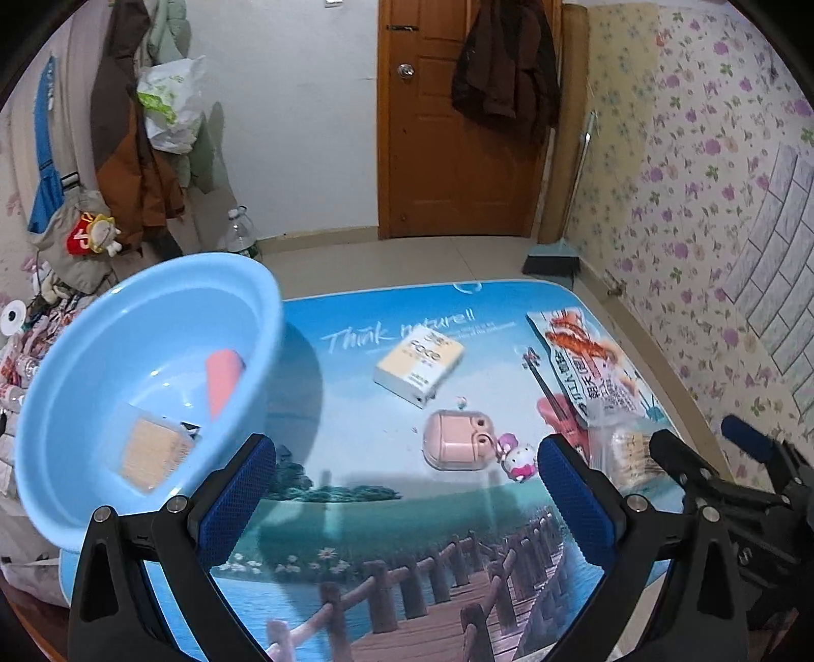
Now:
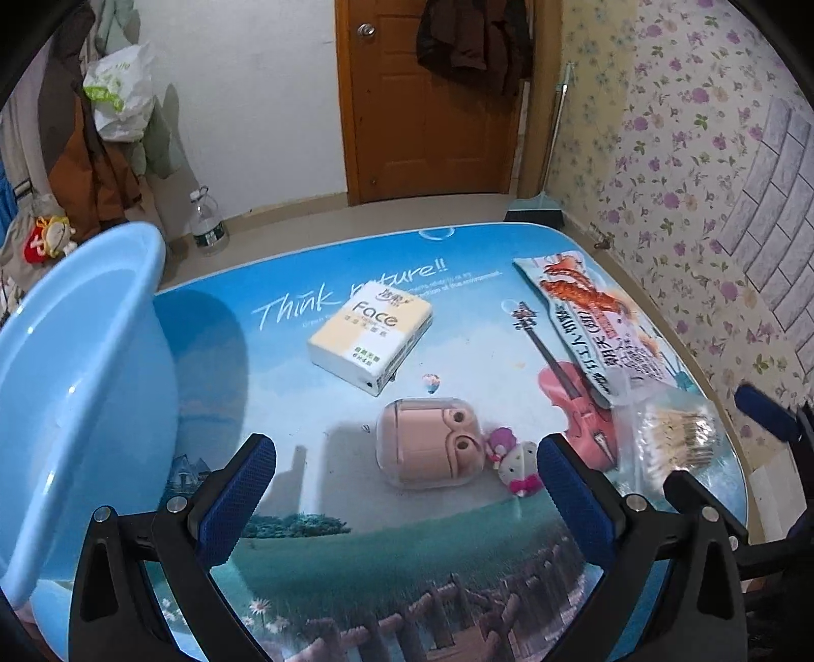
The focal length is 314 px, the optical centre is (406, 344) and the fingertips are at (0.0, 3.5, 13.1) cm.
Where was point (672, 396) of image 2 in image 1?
[640, 423]
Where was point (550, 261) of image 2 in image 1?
[556, 316]
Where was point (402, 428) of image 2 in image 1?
[442, 427]
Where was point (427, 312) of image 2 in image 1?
[460, 352]
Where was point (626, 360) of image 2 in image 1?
[606, 395]
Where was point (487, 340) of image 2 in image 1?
[502, 375]
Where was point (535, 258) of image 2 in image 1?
[544, 313]
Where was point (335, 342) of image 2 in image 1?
[395, 368]
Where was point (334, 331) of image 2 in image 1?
[395, 360]
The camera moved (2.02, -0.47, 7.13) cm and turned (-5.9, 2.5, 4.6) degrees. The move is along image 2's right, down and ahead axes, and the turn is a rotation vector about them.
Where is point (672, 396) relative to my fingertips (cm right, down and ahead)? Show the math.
Match in image 1: (640, 423)
Lens distortion: too large to triangulate
Estimated depth ≈ 14.1 cm
Right of the camera ≈ 16.6 cm
Down from the camera ≈ 3.2 cm
From the fingertips = (right, down, depth) - fingertips = (16.6, 3.2, 14.1) - (0.0, 3.5, 13.1) = (16.6, -0.3, 1.0) cm
Between the fingers? no
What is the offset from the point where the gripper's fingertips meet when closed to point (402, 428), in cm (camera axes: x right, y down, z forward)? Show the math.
Match in image 1: (442, 427)
Lens distortion: small
Without the rotation = (442, 427) rotated by (5.9, -2.5, -4.6) degrees = (433, 390)
Parallax in y = 390 - 428 = -38 px
Pixels from centre = 390 - 344 = 46 px
Depth = (focal length · move down - pixels from centre · move ahead) / parallax = (314 · (-0.47) - 46 · 7.13) / (-38) = (-147.58 - 327.98) / (-38) = -475.56 / (-38) = 12.5 cm
Right of the camera = (x - centre x) · depth / focal length = (402 - 406) · 12.5 / 314 = -0.2 cm
Down from the camera = (y - centre y) · depth / focal length = (428 - 344) · 12.5 / 314 = 3.3 cm
From the fingertips = (right, down, depth) - fingertips = (-0.2, 3.3, 12.5) - (0.0, 3.5, 13.1) = (-0.2, -0.2, -0.6) cm
Between the fingers? yes
